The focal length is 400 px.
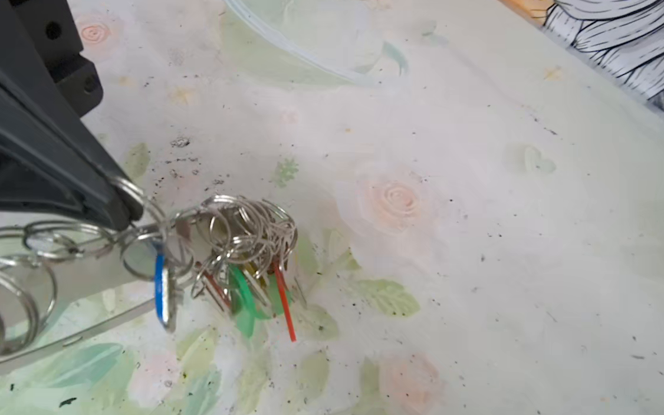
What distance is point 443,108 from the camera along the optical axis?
1.483ft

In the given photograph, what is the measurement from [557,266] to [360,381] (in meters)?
0.208

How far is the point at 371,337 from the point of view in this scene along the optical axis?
1.043 ft

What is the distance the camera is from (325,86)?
442 mm

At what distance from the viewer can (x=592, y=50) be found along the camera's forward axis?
55.4 cm

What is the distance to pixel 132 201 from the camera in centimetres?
10.7

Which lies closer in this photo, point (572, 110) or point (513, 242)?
point (513, 242)

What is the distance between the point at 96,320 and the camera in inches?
11.23

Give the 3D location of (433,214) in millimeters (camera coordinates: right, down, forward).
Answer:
(91, 7, 384)

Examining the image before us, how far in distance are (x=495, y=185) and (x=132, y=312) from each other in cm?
35.0

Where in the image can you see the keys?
(247,293)

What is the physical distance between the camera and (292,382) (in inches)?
11.45

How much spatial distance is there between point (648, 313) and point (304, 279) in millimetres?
296

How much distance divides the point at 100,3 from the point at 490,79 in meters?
0.471

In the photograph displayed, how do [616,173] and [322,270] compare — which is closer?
[322,270]

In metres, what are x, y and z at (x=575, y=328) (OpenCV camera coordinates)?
(0.198, 0.094, 0.352)

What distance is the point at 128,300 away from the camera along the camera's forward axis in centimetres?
29.6

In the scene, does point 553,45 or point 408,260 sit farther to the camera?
point 553,45
